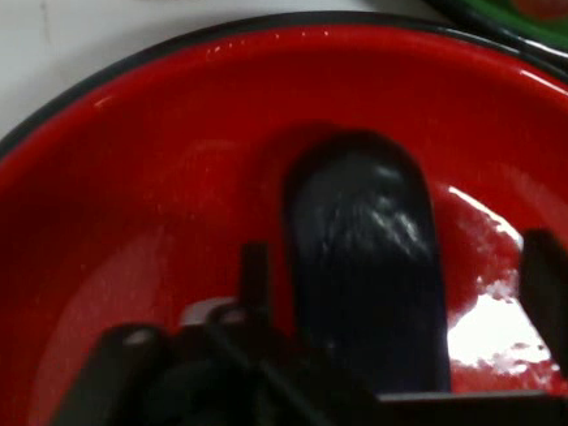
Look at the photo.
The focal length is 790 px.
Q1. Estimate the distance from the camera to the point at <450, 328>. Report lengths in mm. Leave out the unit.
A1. 229

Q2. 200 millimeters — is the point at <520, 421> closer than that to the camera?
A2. yes

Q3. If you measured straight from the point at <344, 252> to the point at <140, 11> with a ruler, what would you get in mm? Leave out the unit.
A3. 89

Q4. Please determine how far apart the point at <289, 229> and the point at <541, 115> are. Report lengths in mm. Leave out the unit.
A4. 69

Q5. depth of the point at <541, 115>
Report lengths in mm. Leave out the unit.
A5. 198

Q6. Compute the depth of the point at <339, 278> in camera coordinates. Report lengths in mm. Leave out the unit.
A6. 189

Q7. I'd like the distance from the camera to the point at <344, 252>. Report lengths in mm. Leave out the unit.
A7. 189

